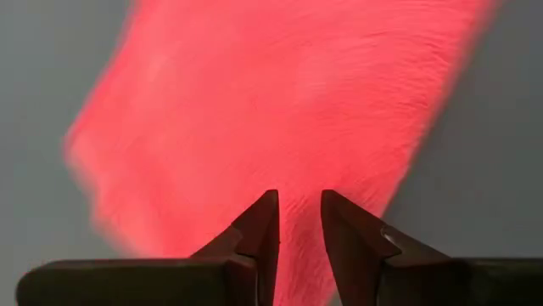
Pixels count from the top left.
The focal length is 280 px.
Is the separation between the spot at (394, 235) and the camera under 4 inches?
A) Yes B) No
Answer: A)
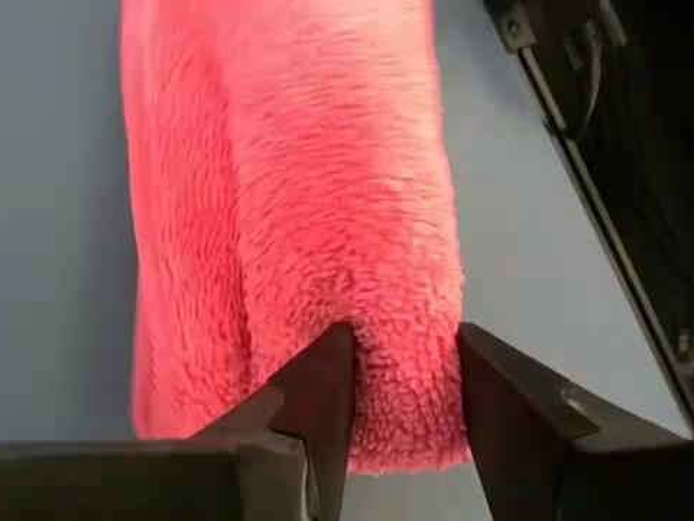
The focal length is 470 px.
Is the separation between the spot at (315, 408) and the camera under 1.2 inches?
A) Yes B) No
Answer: B)
